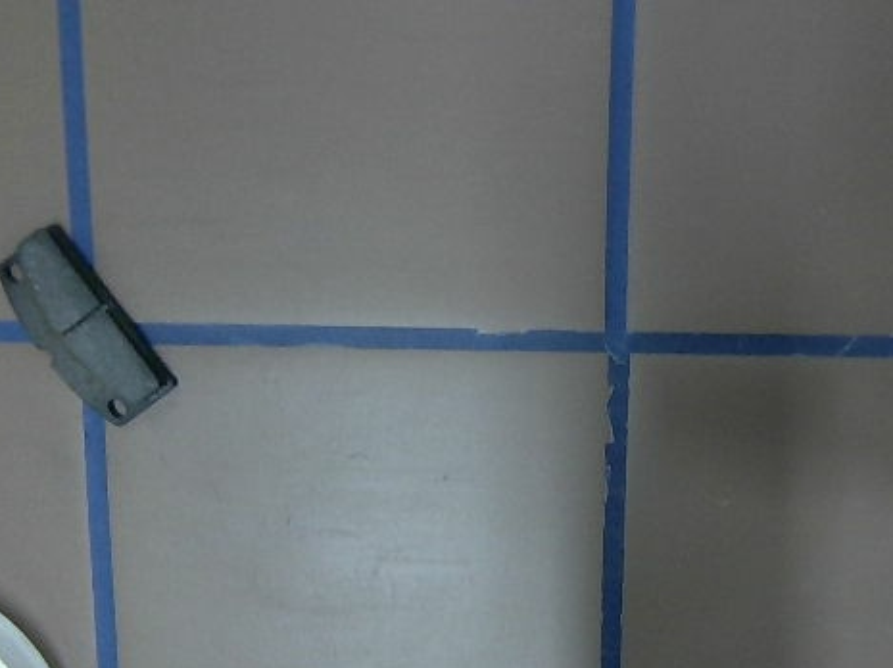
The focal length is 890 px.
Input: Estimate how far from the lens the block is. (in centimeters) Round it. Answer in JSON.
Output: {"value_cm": 39}
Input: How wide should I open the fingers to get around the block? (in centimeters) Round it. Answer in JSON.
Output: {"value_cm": 4}
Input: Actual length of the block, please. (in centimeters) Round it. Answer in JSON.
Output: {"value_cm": 9}
